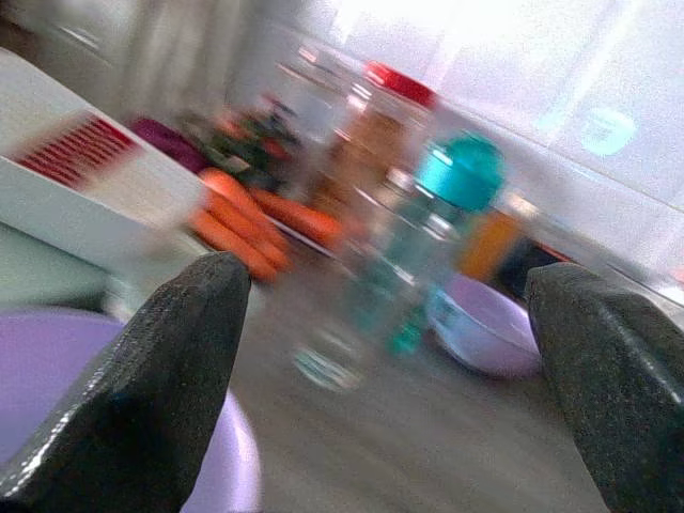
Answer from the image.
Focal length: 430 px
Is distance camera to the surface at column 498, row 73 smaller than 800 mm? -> Yep
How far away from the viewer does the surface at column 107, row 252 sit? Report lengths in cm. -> 28.8
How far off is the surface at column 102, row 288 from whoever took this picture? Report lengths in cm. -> 28.1
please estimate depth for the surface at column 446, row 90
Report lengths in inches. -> 25.7
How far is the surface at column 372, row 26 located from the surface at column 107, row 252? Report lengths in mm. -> 578
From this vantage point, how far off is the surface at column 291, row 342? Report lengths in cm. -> 35.7
